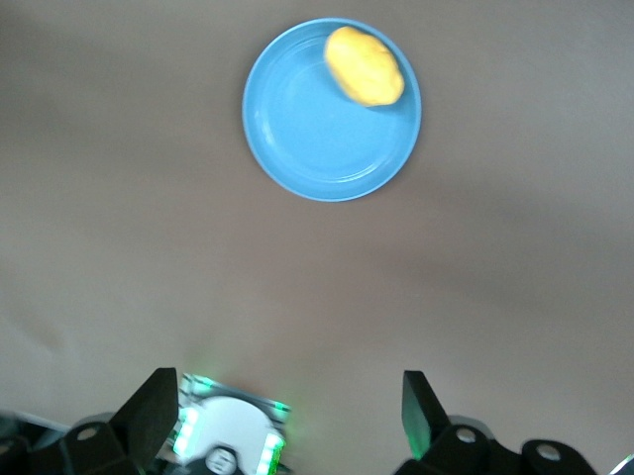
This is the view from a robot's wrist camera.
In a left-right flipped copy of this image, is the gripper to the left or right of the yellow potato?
right

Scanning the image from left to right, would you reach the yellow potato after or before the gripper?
after

